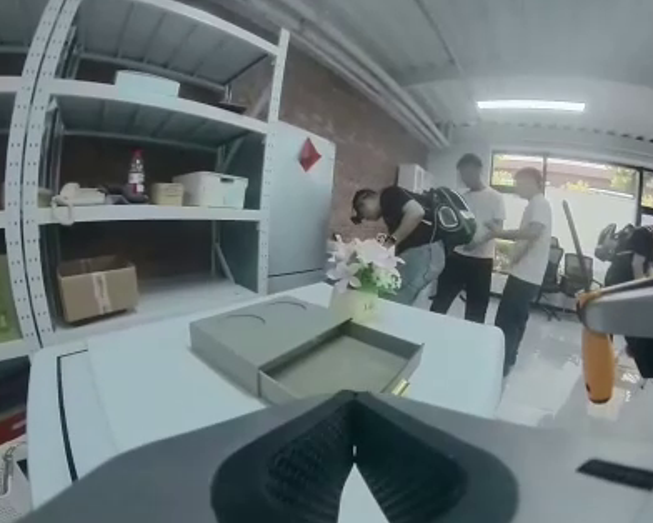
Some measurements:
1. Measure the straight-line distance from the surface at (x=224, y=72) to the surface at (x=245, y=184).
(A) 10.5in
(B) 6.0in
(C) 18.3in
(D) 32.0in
D
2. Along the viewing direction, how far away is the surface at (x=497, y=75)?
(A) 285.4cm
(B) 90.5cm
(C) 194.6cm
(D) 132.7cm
C
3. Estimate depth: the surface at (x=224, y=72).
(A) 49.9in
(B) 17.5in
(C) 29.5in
A
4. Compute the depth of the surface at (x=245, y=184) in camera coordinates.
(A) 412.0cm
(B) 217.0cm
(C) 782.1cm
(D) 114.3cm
D
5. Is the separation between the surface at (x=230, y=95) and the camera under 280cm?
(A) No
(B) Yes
B
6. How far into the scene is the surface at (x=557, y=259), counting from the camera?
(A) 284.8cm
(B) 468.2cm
A
